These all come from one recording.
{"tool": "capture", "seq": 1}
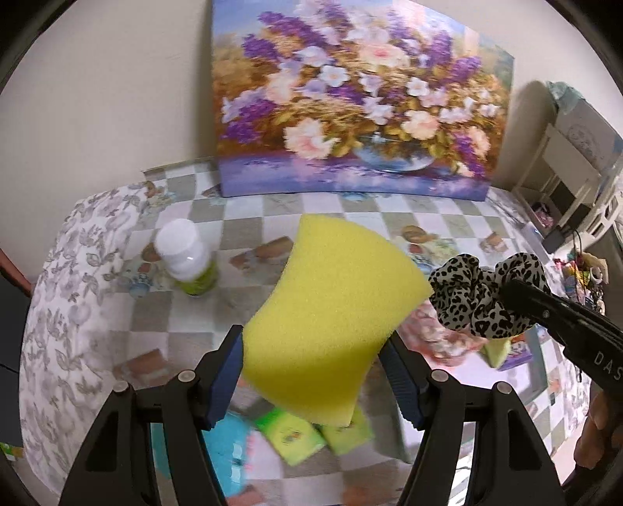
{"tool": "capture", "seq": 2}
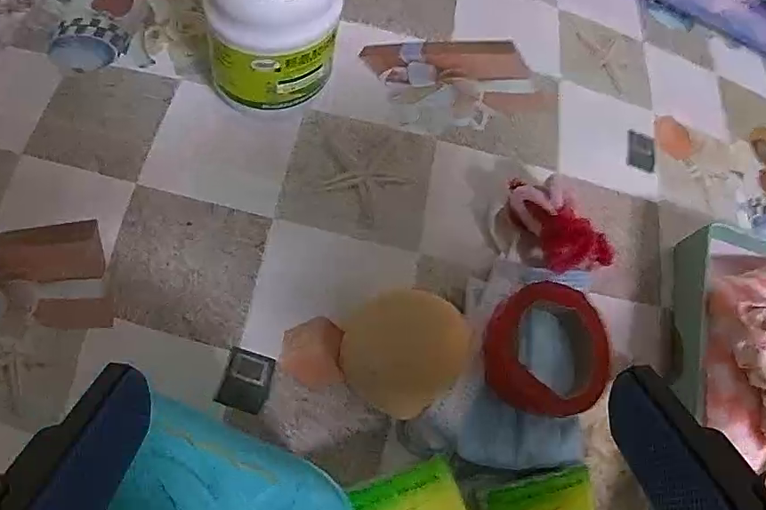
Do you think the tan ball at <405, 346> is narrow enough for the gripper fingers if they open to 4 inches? yes
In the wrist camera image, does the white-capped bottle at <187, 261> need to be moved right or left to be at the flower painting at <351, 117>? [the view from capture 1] right
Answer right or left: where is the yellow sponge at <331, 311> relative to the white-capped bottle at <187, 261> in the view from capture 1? right
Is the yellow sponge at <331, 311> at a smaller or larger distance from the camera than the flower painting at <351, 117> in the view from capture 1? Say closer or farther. closer
